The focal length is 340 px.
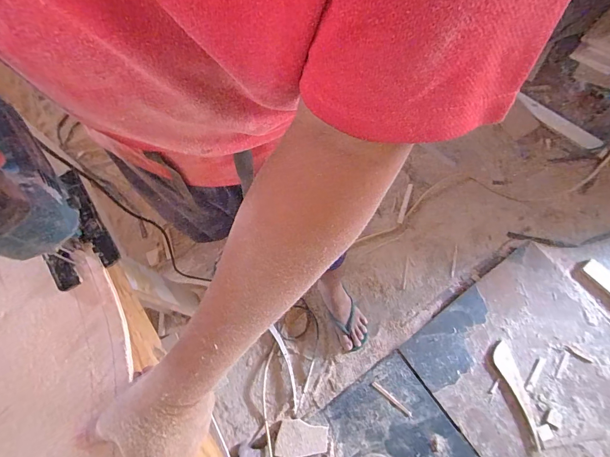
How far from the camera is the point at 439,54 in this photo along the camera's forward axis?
6.03 inches

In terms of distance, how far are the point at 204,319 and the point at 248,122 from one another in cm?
17.3

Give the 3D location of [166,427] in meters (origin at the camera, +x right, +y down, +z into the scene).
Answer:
(-0.107, 0.154, 0.265)

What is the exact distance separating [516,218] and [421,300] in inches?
18.84

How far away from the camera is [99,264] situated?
1.251 ft

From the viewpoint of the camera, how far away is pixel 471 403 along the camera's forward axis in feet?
3.283

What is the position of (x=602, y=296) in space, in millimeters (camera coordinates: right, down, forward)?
(941, 216, 1078)

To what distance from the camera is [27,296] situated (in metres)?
0.367

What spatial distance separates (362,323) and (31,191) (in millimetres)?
966

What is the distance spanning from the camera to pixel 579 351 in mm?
1030

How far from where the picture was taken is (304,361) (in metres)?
1.082

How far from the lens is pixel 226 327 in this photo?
24.0cm

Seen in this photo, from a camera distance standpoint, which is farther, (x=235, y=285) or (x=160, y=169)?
(x=160, y=169)

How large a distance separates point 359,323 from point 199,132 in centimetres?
91.7

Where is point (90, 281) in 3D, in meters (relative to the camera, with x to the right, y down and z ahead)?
(-0.234, 0.058, 0.374)

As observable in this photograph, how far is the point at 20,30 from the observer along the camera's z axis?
19.4 cm

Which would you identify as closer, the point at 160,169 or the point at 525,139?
the point at 160,169

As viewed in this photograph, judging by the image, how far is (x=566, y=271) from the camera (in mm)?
1123

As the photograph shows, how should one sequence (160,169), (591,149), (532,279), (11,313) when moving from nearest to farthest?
(11,313)
(160,169)
(532,279)
(591,149)

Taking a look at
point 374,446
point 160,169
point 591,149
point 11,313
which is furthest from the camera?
point 591,149

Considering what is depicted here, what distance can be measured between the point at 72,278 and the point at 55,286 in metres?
0.017

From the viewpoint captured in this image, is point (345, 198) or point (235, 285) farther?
point (235, 285)

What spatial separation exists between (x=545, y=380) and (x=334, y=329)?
64.1 centimetres
